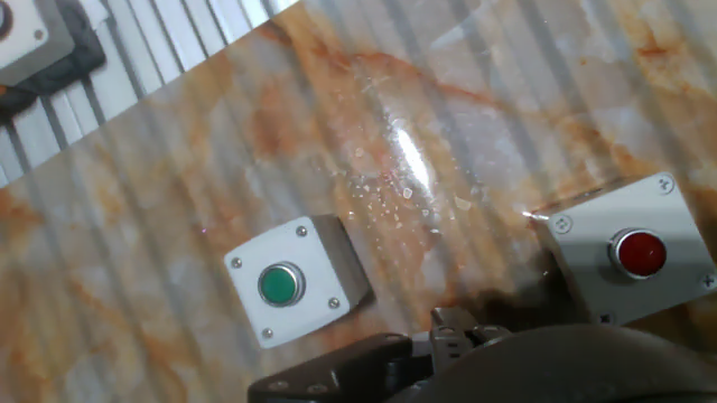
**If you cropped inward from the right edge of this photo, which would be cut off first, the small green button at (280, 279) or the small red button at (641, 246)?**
the small red button

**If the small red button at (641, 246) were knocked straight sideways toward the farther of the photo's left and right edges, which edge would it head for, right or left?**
left

